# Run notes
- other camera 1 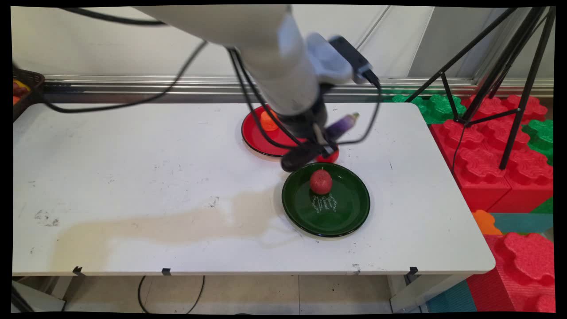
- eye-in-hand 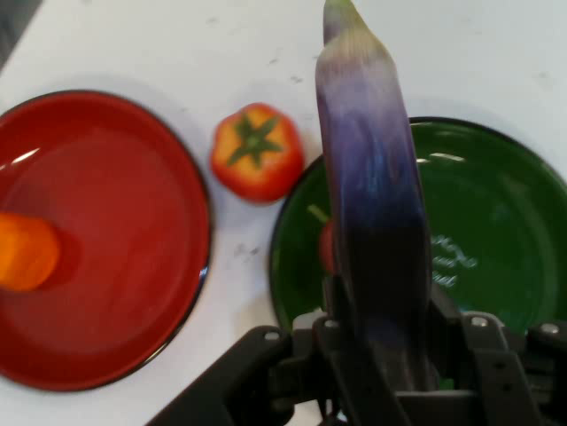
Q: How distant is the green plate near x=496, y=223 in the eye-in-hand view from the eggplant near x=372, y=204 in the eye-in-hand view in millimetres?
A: 283 mm
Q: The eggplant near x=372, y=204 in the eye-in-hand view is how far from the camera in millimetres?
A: 146 mm
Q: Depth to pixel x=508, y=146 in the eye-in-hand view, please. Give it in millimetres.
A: 375 mm
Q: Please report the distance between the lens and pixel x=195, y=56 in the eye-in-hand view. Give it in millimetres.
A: 469 mm
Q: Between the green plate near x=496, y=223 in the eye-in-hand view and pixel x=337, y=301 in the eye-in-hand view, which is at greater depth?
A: The green plate near x=496, y=223 in the eye-in-hand view
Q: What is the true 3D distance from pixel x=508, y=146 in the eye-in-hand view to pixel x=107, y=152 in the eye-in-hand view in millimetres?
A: 323 mm
